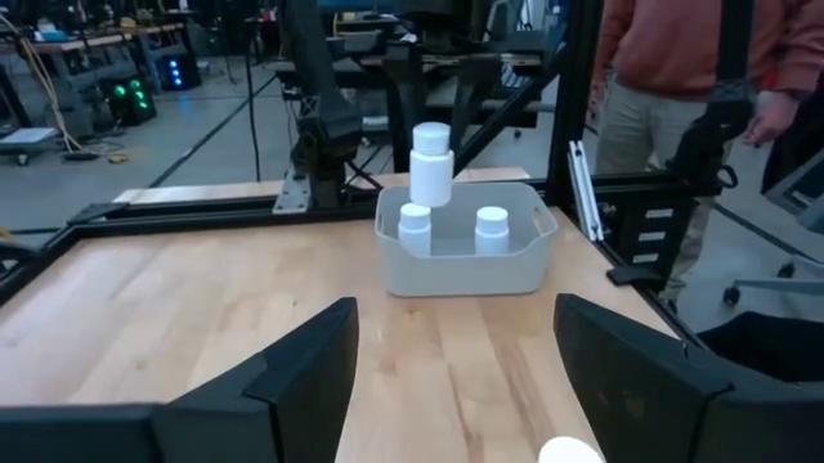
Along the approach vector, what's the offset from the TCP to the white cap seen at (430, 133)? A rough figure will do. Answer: 0.27 m
